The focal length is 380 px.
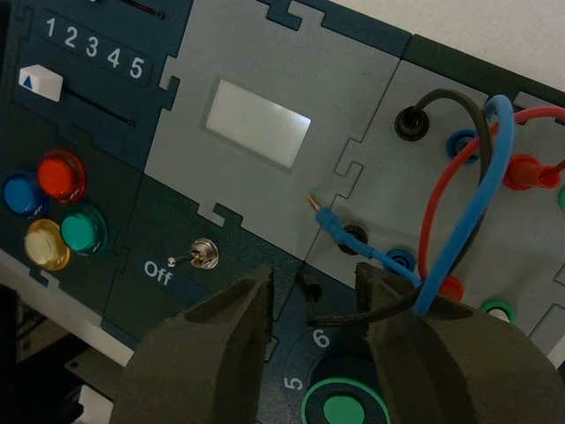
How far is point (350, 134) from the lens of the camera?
165 millimetres

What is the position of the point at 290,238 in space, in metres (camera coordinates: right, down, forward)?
(0.004, 0.013, 0.185)

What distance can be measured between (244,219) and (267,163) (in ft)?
0.102

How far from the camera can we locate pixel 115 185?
0.705 ft

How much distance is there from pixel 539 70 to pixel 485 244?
0.233 ft

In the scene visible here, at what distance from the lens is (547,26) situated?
13.6 cm

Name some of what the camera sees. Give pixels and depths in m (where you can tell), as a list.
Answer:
- black wire (466, 101)
- free black socket (354, 231): 0.172 m

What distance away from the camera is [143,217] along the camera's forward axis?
8.38 inches

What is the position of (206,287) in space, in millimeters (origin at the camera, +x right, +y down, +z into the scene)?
(-42, 42, 208)

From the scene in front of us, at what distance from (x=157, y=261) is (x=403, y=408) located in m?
0.157

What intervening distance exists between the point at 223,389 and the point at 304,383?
14.0 centimetres

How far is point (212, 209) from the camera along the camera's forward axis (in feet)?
0.645

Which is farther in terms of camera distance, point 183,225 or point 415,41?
point 183,225

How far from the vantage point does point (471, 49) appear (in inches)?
5.83

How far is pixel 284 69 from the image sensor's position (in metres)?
0.169

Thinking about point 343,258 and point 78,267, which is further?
point 78,267

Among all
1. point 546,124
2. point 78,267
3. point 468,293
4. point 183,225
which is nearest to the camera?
point 546,124

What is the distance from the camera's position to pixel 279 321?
196mm
